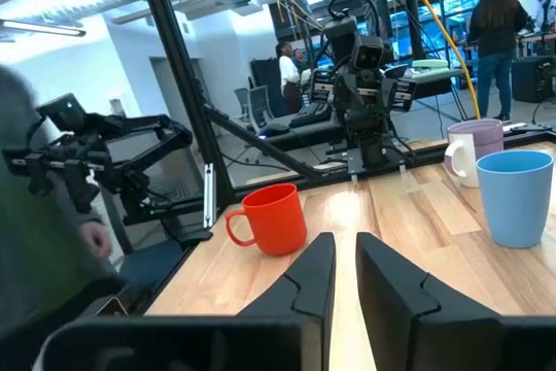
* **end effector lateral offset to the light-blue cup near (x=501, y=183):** 19 cm right
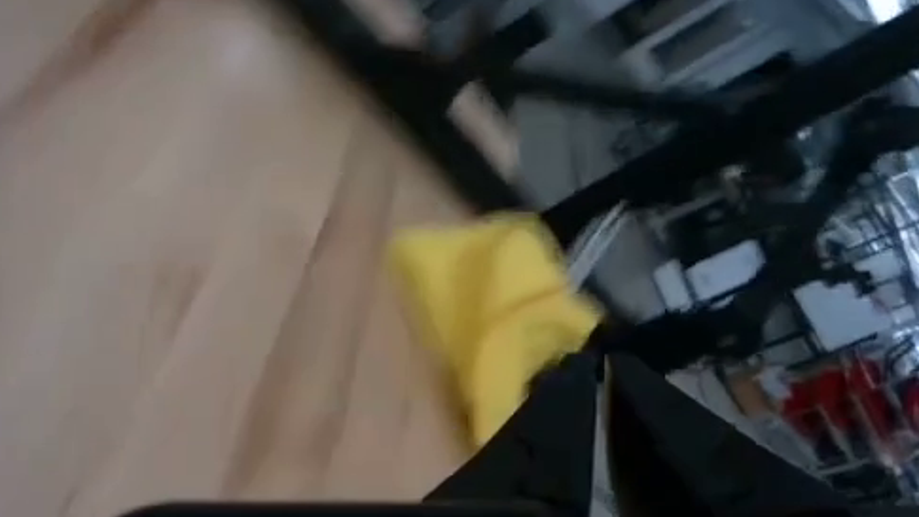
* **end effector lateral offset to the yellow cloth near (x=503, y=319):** 4 cm left
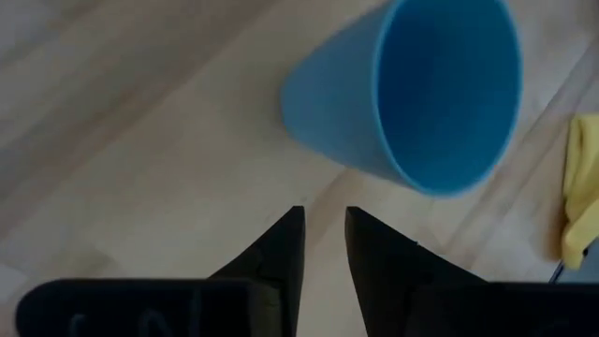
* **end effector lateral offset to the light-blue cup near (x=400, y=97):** 4 cm right
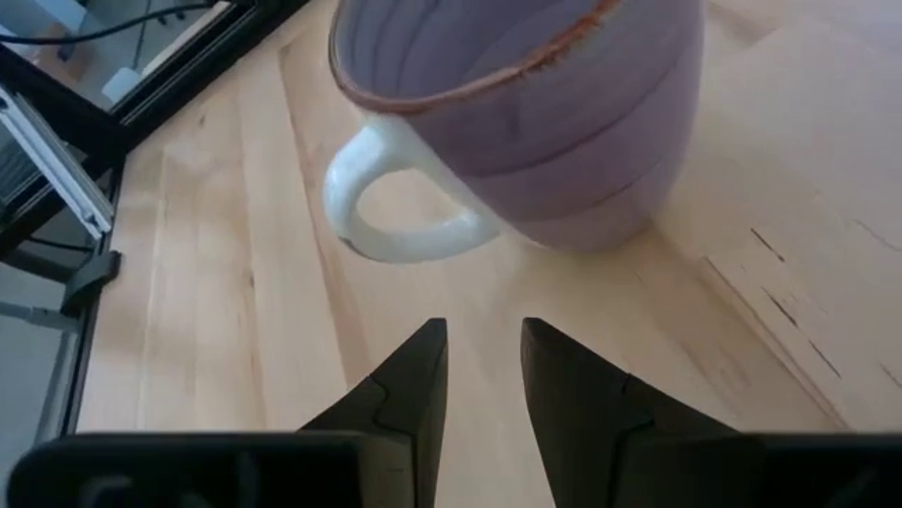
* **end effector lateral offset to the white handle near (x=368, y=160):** 3 cm left
